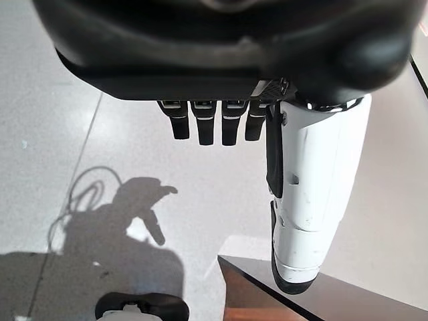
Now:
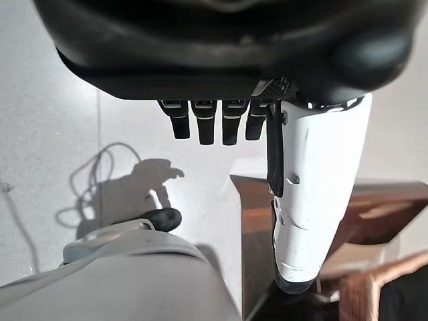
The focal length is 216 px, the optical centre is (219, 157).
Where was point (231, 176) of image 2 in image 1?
[218, 257]
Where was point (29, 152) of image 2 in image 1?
out of view
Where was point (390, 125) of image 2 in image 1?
[396, 218]
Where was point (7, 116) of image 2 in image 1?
out of view
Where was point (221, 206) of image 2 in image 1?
[199, 299]
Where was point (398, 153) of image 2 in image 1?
[405, 252]
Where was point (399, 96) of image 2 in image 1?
[403, 189]
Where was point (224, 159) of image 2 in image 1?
[214, 234]
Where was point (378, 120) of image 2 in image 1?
[383, 211]
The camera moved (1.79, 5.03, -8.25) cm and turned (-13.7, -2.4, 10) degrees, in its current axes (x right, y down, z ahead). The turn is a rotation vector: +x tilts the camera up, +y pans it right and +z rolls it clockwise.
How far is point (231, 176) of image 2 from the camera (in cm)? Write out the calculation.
In image 1: (218, 257)
Lens distortion: small
Without the rotation = (218, 257) rotated by (13.7, 2.4, -10) degrees = (239, 198)
Parallax in y = 198 - 176 = 22 px
Pixels from centre = 198 - 157 = 41 px
Depth = (focal length * move down - pixels from centre * move ahead) / parallax = (216 * 5.03 - 41 * (-8.25)) / 22 = (1086.48 - (-338.25)) / 22 = 1424.73 / 22 = 64.8 cm
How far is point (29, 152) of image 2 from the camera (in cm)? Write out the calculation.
In image 1: out of view, so can't triangulate
Estimated depth: about 50.7 cm
